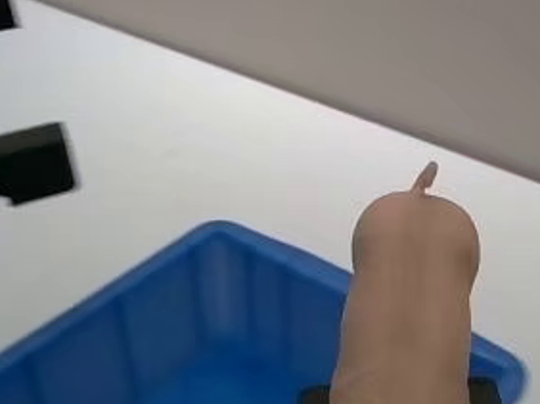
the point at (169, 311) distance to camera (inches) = 15
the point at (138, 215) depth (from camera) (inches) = 21
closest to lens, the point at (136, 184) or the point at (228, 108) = point at (136, 184)
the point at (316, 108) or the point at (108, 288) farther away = point at (316, 108)
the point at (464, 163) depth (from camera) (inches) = 22
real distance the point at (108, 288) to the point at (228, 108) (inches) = 13
